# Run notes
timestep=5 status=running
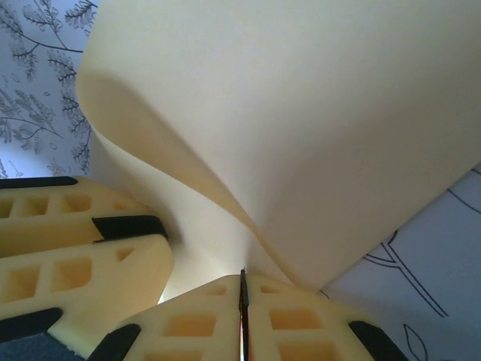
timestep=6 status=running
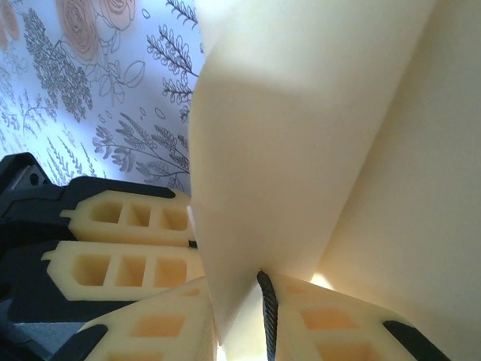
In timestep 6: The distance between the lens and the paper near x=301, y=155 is 8.0 centimetres.
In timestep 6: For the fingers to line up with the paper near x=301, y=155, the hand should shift 1.5 centimetres right.
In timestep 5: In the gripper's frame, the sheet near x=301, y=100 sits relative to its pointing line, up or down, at 5.7 centimetres up.
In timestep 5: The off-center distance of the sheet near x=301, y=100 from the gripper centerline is 1.2 centimetres right.
